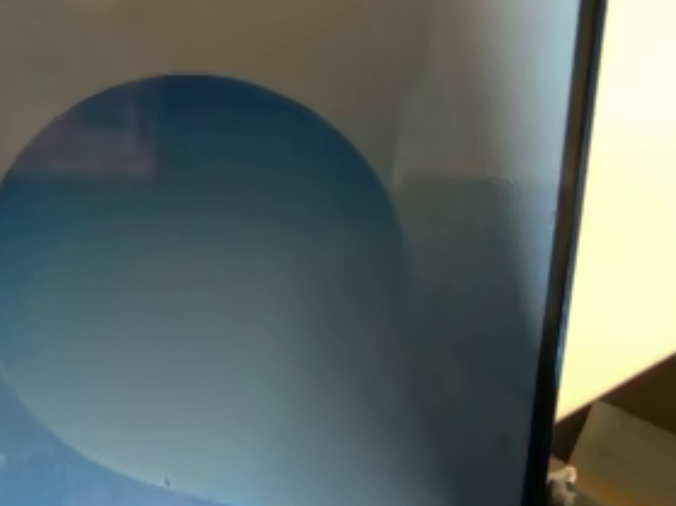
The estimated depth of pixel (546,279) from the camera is 8.4 centimeters.
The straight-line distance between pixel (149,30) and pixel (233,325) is 3.1 centimeters.
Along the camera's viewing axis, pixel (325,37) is 7.3 centimeters out.
